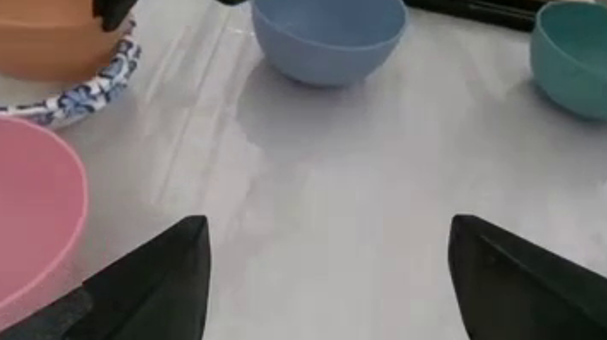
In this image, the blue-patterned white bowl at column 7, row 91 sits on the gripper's left.
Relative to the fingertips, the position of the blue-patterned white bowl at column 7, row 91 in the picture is higher.
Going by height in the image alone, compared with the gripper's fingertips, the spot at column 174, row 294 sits lower.
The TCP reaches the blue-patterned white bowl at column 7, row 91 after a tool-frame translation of 239 mm to the left, 58 mm down and 354 mm forward.
